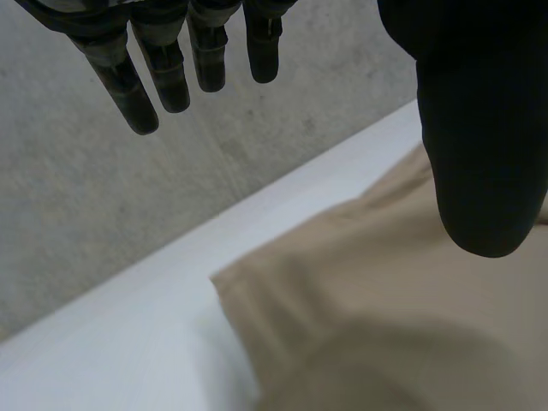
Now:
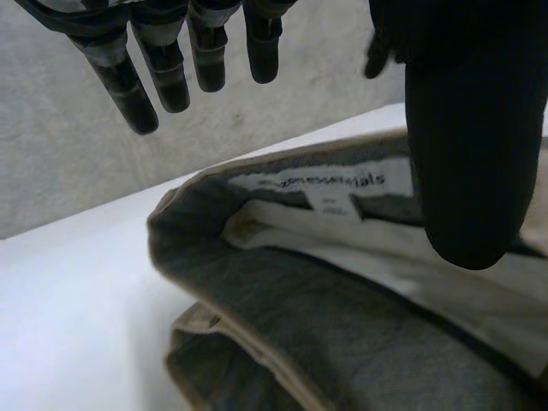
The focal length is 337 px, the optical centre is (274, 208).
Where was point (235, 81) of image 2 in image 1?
[299, 92]
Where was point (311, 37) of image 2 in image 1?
[359, 32]
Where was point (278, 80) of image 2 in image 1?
[338, 80]
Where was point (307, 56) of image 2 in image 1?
[360, 52]
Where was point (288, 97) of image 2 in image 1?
[349, 94]
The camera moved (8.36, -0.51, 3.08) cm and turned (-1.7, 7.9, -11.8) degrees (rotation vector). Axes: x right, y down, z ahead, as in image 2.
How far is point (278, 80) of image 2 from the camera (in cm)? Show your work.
Match in image 1: (338, 80)
Lens distortion: small
Without the rotation = (338, 80) rotated by (1.7, -7.9, 11.8) degrees = (317, 82)
Shift in x = 317 - 278 = 39 px
Pixels from centre = 317 - 274 = 43 px
Depth = (focal length * move right - pixels from centre * move ahead) / shift = (337 * 8.36 - 43 * 3.08) / 39 = (2817.32 - 132.44) / 39 = 2684.88 / 39 = 68.8 cm
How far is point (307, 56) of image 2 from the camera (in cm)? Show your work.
Match in image 1: (360, 52)
Lens distortion: small
Without the rotation = (360, 52) rotated by (1.7, -7.9, 11.8) degrees = (343, 61)
Shift in x = 343 - 307 = 36 px
Pixels from centre = 343 - 274 = 69 px
Depth = (focal length * move right - pixels from centre * move ahead) / shift = (337 * 8.36 - 69 * 3.08) / 36 = (2817.32 - 212.52) / 36 = 2604.8 / 36 = 72.4 cm
